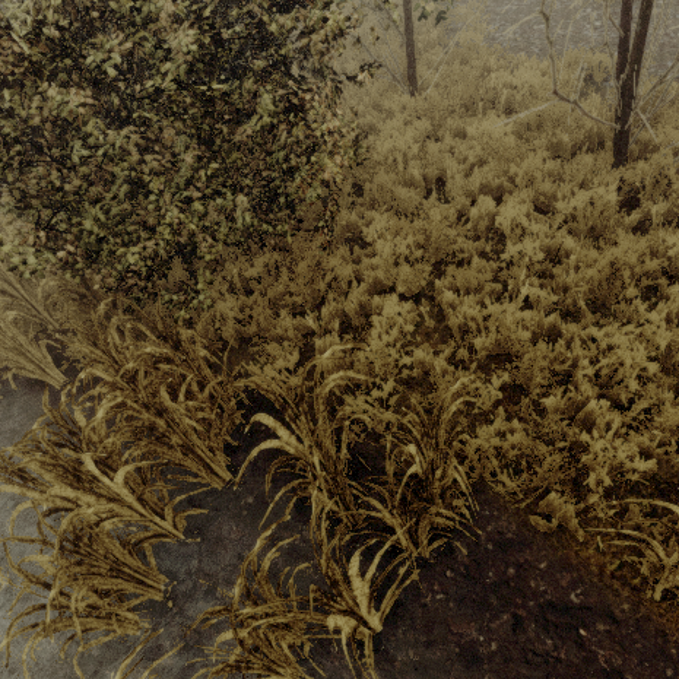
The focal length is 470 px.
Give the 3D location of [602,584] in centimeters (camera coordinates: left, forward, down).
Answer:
(-182, 345, 169)

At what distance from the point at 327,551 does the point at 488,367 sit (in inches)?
122

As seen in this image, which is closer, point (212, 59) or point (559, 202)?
point (212, 59)

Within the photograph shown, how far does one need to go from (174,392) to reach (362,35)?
987cm

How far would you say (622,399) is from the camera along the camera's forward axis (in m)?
3.94

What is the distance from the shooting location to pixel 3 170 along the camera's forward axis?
323cm

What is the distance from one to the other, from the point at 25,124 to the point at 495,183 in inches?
206

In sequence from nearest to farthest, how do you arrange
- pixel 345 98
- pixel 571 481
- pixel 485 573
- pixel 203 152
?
1. pixel 485 573
2. pixel 571 481
3. pixel 203 152
4. pixel 345 98

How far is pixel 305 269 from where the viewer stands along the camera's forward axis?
5147 millimetres

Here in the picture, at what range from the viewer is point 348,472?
4335 mm

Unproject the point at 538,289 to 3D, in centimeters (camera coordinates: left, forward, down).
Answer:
(-207, 499, -54)

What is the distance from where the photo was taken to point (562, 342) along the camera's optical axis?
4236mm

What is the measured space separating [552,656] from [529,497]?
1033 millimetres

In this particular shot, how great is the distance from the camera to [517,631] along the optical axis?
3.40 meters

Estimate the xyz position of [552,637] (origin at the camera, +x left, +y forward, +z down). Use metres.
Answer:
(-1.42, 3.34, 1.98)

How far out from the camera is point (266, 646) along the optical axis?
2999 millimetres

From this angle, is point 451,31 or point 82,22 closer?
point 82,22

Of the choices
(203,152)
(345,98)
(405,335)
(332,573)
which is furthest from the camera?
(345,98)

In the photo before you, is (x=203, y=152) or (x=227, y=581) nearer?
(x=227, y=581)

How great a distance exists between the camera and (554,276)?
5.24 meters

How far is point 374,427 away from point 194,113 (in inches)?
124

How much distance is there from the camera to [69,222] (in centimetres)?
441

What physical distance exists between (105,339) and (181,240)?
1.28 metres
